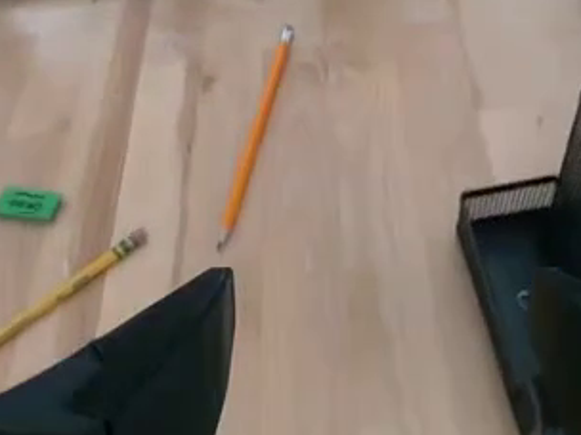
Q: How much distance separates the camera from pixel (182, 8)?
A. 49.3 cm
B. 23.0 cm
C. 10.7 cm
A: A
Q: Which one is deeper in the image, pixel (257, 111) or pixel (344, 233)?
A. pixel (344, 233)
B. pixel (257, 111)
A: B
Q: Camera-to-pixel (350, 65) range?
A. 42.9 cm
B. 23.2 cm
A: A
